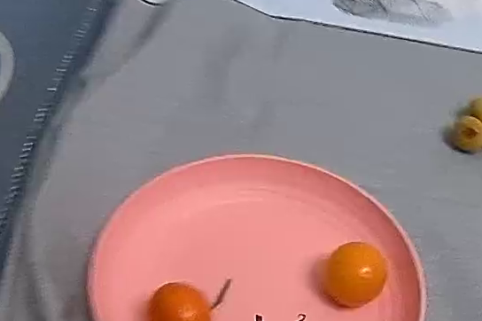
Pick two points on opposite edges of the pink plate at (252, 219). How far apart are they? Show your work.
Physical span: about 20.0 cm
Edges: (88, 294), (412, 246)
Span in the image = sqrt((412 - 88)^2 + (294 - 246)^2) = 328 px
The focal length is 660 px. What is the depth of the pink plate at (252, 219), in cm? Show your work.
Depth = focal length * physical span / span in the image = 660 * 20.0 / 328 = 40.2 cm
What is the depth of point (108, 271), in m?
0.38
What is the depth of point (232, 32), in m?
0.58
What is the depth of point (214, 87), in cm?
52.8
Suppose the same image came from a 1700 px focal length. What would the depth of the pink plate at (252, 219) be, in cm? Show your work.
Depth = focal length * physical span / span in the image = 1700 * 20.0 / 328 = 103.7 cm
